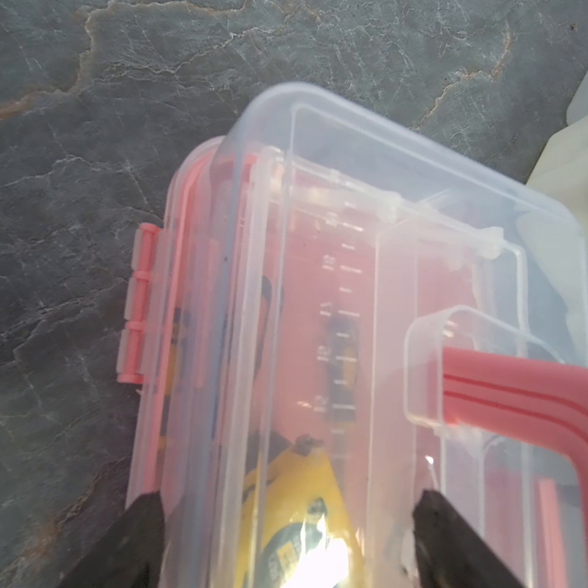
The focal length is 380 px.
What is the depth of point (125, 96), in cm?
19.8
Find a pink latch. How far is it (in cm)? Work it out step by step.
Pixel: (129, 358)
Edge pixels: (129, 383), (147, 223)
Size in pixels = sqrt((147 - 129)^2 + (383 - 223)^2) = 161 px
Physical size ≈ 6.9 cm
Depth = focal length * physical size / size in pixels = 380 * 6.9 / 161 = 16.3 cm
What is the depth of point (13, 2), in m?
0.180
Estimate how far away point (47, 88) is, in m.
0.182
